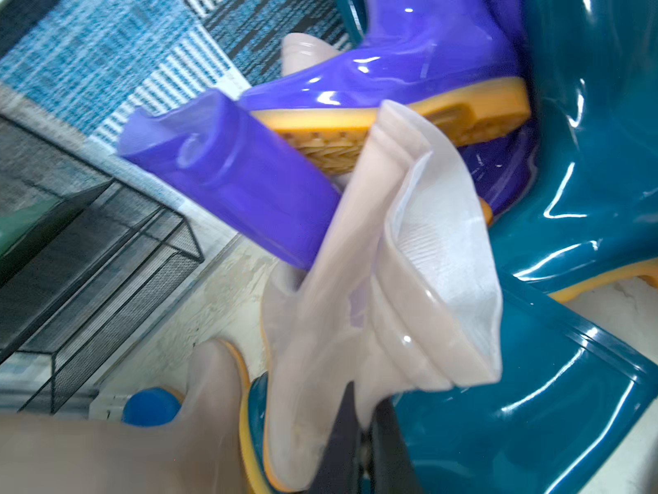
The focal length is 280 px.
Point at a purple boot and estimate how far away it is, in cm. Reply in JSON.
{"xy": [211, 151], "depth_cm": 13.1}
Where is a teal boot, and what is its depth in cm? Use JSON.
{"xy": [639, 203], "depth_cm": 20.0}
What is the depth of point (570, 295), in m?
0.212
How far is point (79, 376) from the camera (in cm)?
50.4
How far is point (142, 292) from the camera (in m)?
0.506
